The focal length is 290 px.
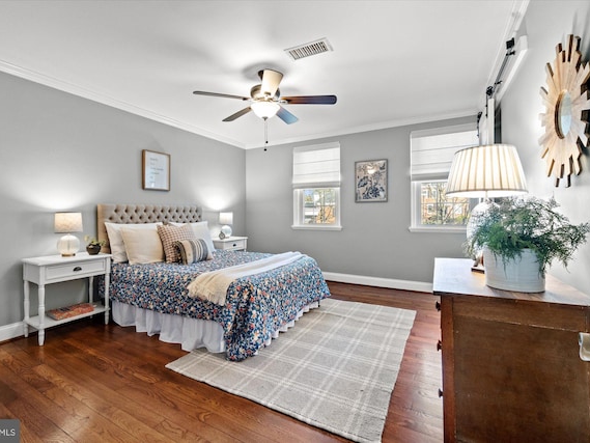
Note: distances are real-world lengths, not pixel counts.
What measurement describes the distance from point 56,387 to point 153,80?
2936 mm

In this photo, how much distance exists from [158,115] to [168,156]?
58 centimetres

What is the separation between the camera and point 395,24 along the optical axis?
7.57 ft

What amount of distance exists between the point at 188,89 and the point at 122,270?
219cm

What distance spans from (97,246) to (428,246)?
4362 mm

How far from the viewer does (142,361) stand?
2.34m

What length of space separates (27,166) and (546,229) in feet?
13.6

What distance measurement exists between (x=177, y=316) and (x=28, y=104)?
2.64 m

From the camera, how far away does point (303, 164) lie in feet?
18.0

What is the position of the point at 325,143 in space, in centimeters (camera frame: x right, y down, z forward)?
(52, -138, 521)

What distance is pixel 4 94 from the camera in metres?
2.66

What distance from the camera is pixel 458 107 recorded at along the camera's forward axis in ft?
13.5

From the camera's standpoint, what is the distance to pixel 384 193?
473 cm

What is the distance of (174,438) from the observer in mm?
1529

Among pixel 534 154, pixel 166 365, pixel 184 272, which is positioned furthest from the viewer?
pixel 184 272

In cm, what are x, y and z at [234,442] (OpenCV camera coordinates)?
(-32, 117, 153)

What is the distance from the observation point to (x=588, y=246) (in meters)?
1.21

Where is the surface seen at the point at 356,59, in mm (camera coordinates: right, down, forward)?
(569, -1526, 2784)

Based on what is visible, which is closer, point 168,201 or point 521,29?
point 521,29

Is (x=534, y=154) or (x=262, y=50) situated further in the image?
(x=262, y=50)

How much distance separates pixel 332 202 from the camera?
5.27 m

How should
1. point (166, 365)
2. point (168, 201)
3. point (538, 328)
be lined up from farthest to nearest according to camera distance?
point (168, 201), point (166, 365), point (538, 328)

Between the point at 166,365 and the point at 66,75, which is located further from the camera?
the point at 66,75
